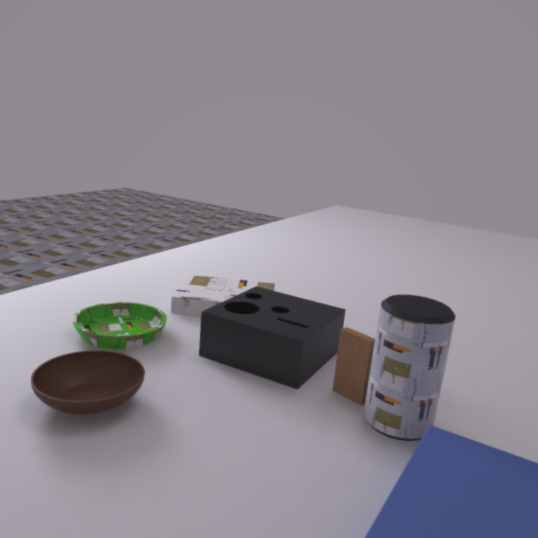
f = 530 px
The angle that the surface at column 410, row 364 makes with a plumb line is 0°.
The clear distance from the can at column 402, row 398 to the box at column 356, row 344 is 0.7cm.
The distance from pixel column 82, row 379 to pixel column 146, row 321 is 16.5cm.
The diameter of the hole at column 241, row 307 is 4.2cm.
